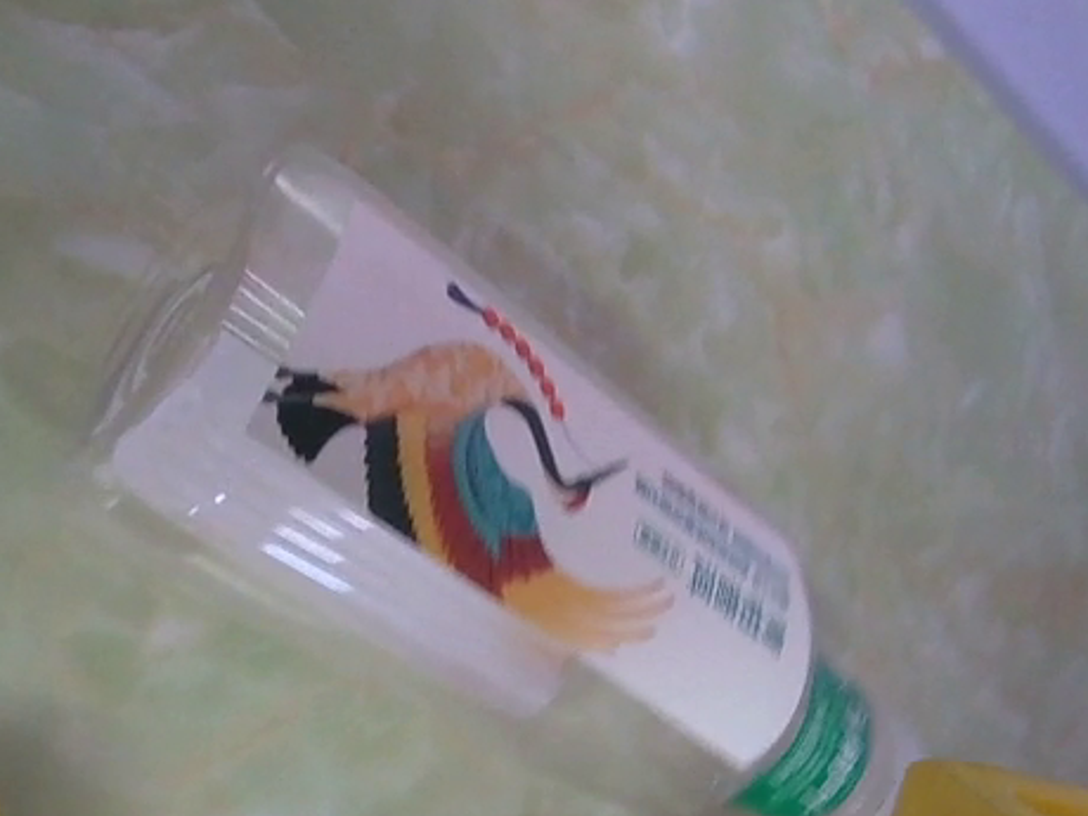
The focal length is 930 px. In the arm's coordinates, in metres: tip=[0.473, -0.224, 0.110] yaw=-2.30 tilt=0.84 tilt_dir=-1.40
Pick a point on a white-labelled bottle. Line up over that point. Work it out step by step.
White-labelled bottle: pixel (408, 469)
Where the gripper would land: (161, 663)
Offset right in the picture ≈ 0.010 m
Offset up in the picture ≈ 0.031 m
Picture right, in the arm's axes = (cos(yaw), sin(yaw)) = (cos(-2.30), sin(-2.30)) = (-0.666, -0.746)
Picture up, in the arm's axes = (-sin(yaw), cos(yaw)) = (0.746, -0.666)
Move = offset right * picture right + offset up * picture up = 0.010 * (-0.666, -0.746) + 0.031 * (0.746, -0.666) = (0.016, -0.028) m
New position = tip + move = (0.473, -0.224) + (0.016, -0.028) = (0.489, -0.252) m
Distance to move = sqrt(0.016^2 + (-0.028)^2) = 0.032 m
Lined up to begin with (within 0.02 m)? 0.032 >= 0.02, so no
